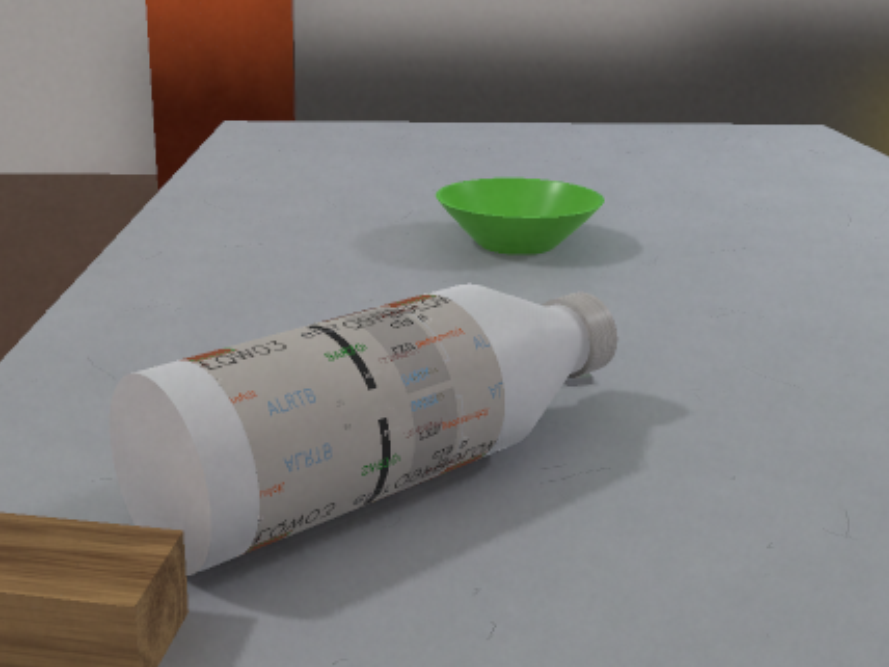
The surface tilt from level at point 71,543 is 0°.
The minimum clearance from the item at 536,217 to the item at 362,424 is 159 mm.
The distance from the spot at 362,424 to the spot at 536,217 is 288 mm.
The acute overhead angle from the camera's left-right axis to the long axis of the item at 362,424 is 43°.
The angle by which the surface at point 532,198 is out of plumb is 42°.
